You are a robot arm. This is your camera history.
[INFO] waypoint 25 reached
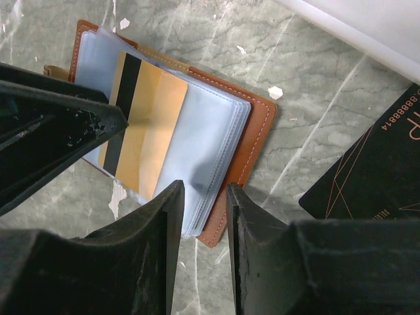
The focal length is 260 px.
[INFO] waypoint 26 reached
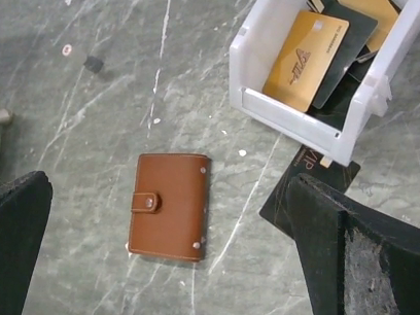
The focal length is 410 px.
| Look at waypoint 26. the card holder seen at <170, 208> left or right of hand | Left. |
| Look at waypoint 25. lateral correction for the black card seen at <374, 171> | Right. |
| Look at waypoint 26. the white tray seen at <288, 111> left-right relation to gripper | Right. |
